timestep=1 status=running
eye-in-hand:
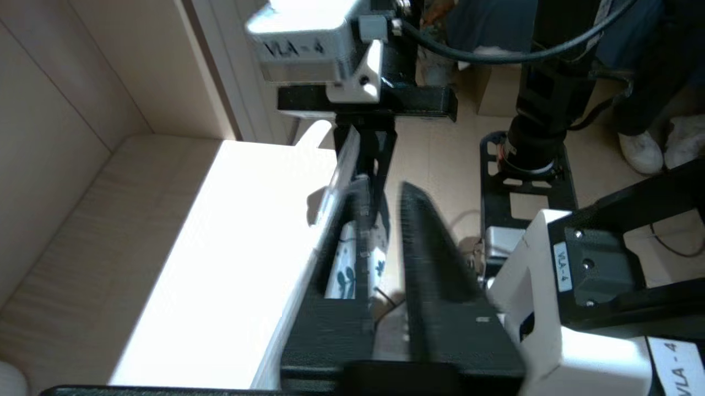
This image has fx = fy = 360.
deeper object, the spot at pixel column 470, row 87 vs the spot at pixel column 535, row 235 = spot at pixel column 470, row 87
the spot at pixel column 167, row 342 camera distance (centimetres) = 34.9
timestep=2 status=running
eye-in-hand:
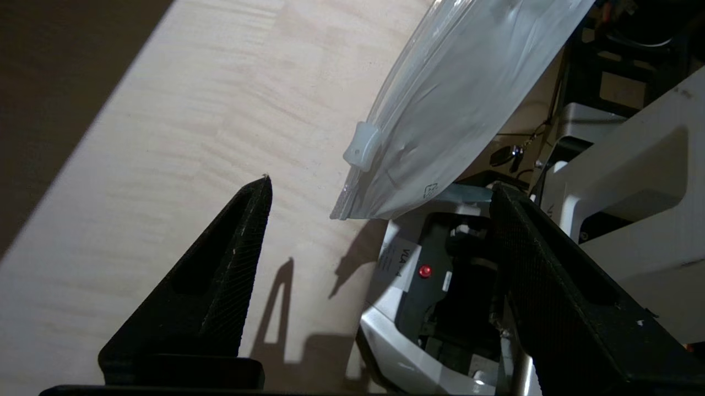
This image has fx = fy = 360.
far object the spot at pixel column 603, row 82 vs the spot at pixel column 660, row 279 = spot at pixel column 603, row 82
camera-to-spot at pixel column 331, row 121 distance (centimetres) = 25.9
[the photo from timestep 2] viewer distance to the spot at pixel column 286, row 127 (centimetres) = 25.4
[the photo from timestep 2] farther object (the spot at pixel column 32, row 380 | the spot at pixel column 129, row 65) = spot at pixel column 129, row 65
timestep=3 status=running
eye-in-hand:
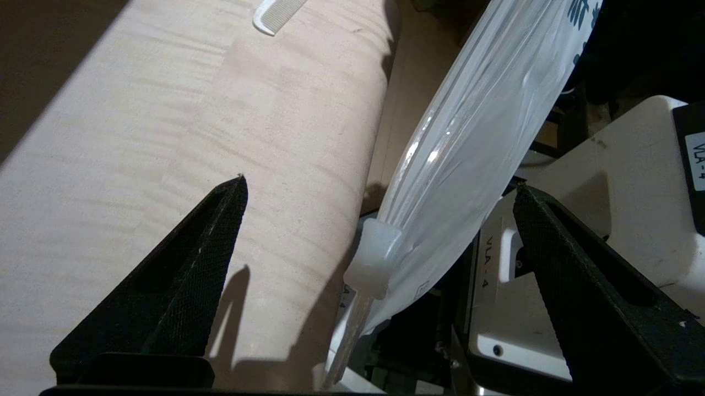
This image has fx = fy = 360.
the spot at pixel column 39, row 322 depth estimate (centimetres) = 17.9
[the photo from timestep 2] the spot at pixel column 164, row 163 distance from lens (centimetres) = 23.7
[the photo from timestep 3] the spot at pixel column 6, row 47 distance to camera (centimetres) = 23.1
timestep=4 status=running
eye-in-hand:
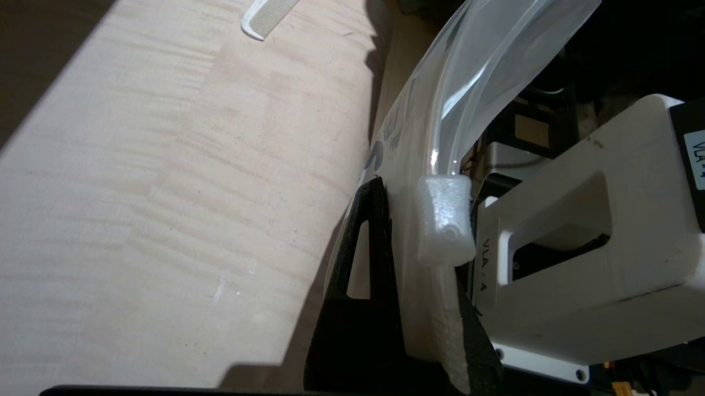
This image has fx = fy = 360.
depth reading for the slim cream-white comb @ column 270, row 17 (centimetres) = 29.5
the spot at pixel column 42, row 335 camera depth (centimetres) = 17.1
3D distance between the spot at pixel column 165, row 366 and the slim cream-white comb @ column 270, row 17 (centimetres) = 26.5
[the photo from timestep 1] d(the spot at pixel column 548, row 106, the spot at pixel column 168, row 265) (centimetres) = 54.2
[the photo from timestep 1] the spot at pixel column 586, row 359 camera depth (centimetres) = 25.5
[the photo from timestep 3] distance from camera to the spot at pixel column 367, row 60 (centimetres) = 30.9
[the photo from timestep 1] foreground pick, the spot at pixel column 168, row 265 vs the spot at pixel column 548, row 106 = spot at pixel column 168, row 265
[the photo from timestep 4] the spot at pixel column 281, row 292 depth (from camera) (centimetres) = 21.0
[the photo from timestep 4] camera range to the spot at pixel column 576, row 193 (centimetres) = 30.0
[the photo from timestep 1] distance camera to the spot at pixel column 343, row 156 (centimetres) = 21.9
